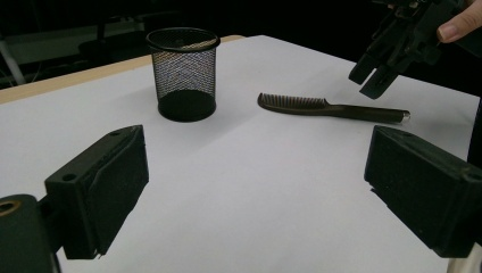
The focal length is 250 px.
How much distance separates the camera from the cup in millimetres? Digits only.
290
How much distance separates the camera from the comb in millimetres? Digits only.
372
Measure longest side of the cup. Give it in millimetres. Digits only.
127
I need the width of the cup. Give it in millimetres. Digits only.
76
